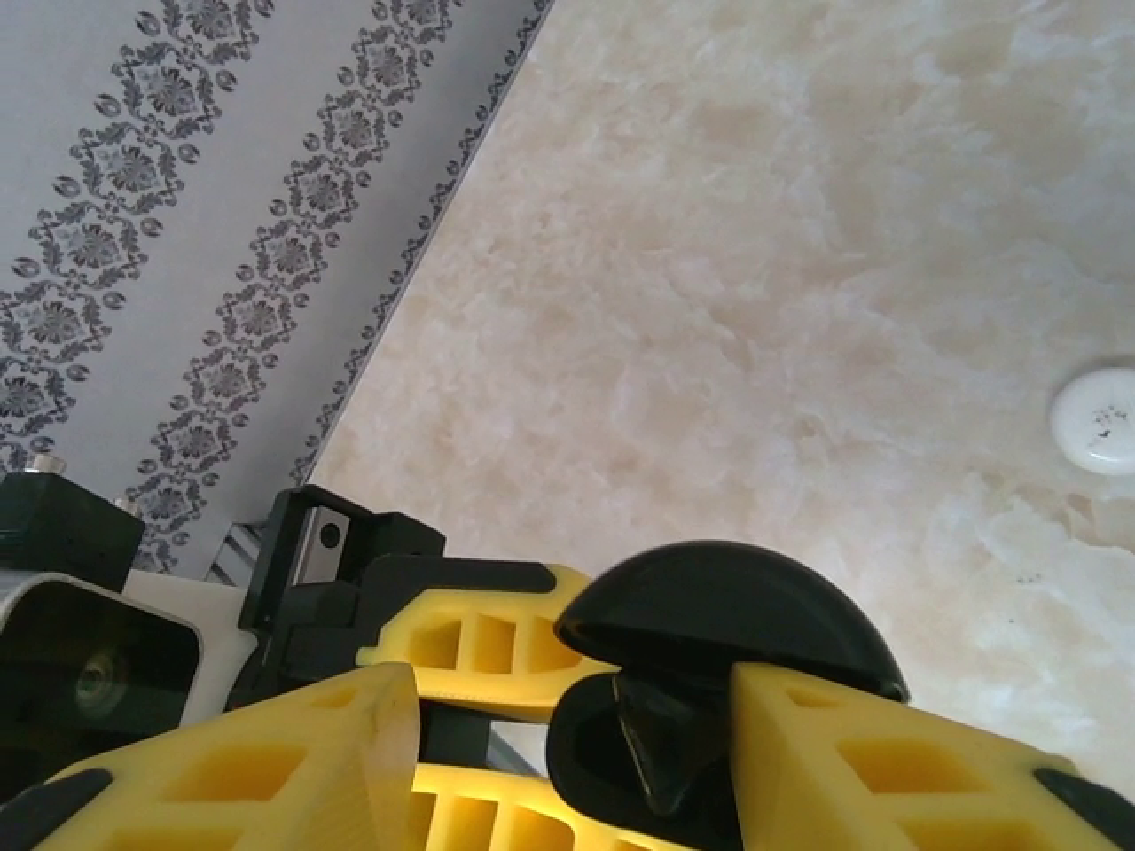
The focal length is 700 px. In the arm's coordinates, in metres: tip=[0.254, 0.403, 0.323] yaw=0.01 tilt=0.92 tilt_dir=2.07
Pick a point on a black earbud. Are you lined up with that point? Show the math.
Black earbud: pixel (665, 752)
Where the gripper would land if lowered straight down: (616, 693)
Error right in the image ≈ 0.008 m
Error up in the image ≈ -0.007 m
Image right, in the arm's axes = (cos(yaw), sin(yaw)) = (cos(0.01), sin(0.01)) = (1.000, 0.010)
Image up, in the arm's axes = (-sin(yaw), cos(yaw)) = (-0.010, 1.000)
Move = error right · image right + error up · image up = 0.008 · (1.000, 0.010) + (-0.007) · (-0.010, 1.000) = (0.008, -0.007) m
New position = tip + move = (0.254, 0.403) + (0.008, -0.007) = (0.262, 0.396) m
Distance to move = √(0.008² + (-0.007)²) = 0.011 m
Lined up (within 0.02 m)? 0.011 < 0.02, so yes
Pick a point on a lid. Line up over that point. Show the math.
Lid: pixel (719, 610)
Where the gripper would land if lowered straight down: (616, 693)
Error right in the image ≈ 0.019 m
Error up in the image ≈ 0.011 m
Image right, in the arm's axes = (cos(yaw), sin(yaw)) = (cos(0.01), sin(0.01)) = (1.000, 0.010)
Image up, in the arm's axes = (-sin(yaw), cos(yaw)) = (-0.010, 1.000)
Move = error right · image right + error up · image up = 0.019 · (1.000, 0.010) + 0.011 · (-0.010, 1.000) = (0.019, 0.011) m
New position = tip + move = (0.254, 0.403) + (0.019, 0.011) = (0.273, 0.414) m
Distance to move = √(0.019² + 0.011²) = 0.022 m
Already lined up (within 0.02 m)? 0.022 ≥ 0.02, so no
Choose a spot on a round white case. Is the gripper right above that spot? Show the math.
Round white case: pixel (1102, 419)
Where the gripper would land if lowered straight down: (616, 693)
Error right in the image ≈ 0.103 m
Error up in the image ≈ 0.107 m
Image right, in the arm's axes = (cos(yaw), sin(yaw)) = (cos(0.01), sin(0.01)) = (1.000, 0.010)
Image up, in the arm's axes = (-sin(yaw), cos(yaw)) = (-0.010, 1.000)
Move = error right · image right + error up · image up = 0.103 · (1.000, 0.010) + 0.107 · (-0.010, 1.000) = (0.102, 0.108) m
New position = tip + move = (0.254, 0.403) + (0.102, 0.108) = (0.356, 0.511) m
Distance to move = √(0.102² + 0.108²) = 0.149 m
Lined up (within 0.02 m)? 0.149 ≥ 0.02, so no
